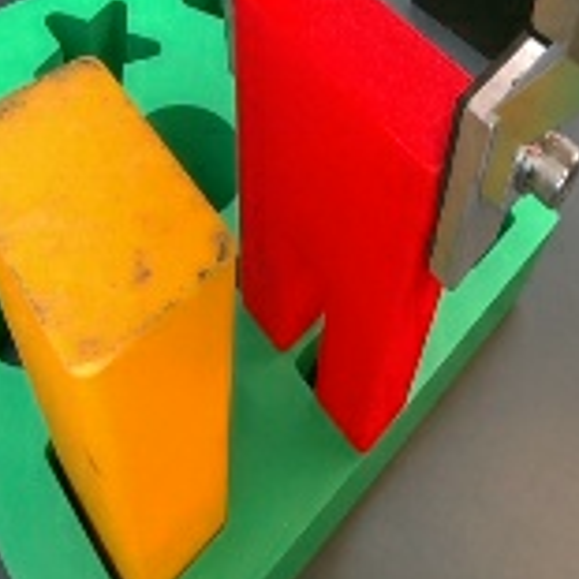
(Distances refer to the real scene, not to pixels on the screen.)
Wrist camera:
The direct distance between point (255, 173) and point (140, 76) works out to 121 millimeters.
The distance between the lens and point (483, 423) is 263 millimeters.
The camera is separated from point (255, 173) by 171 millimeters.
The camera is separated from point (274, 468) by 193 millimeters.
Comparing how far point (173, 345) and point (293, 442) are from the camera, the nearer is point (173, 345).
